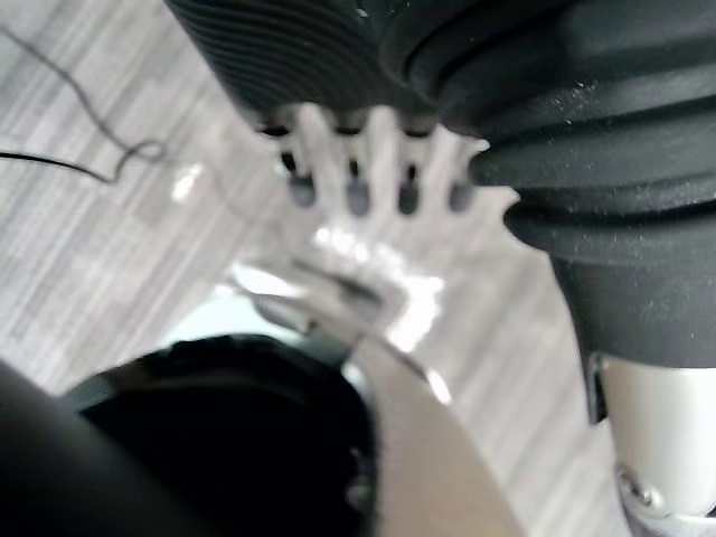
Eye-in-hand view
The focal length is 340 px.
[INFO] the point at column 338, row 207 z distance from camera: 23 inches
[INFO] the point at column 300, row 149 observed depth: 5 inches
[INFO] camera depth of the point at column 376, row 363: 8 inches
[INFO] distance from camera to the point at column 114, row 379: 5 inches
[INFO] further back: the point at column 209, row 150 or the point at column 650, row 468: The point at column 209, row 150
